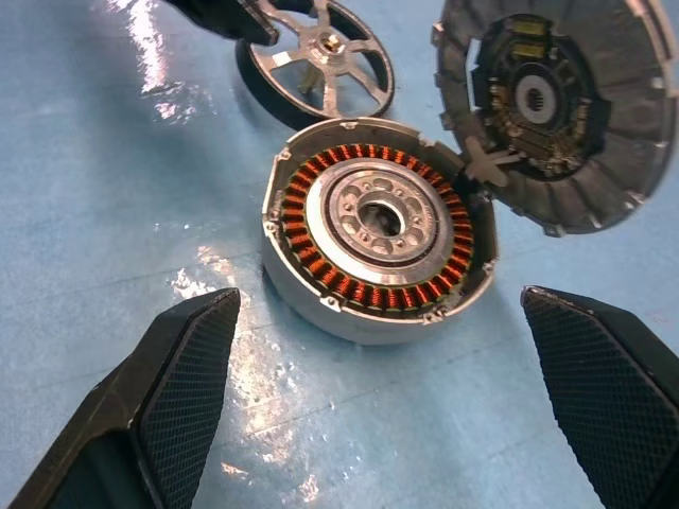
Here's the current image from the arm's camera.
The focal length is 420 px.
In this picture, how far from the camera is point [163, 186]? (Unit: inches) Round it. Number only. 7
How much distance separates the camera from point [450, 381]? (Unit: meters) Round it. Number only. 0.17
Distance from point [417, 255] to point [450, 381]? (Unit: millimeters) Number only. 54
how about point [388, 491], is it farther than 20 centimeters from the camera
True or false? False.
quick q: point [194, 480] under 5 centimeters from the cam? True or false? False.
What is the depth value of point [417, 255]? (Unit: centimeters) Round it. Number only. 16
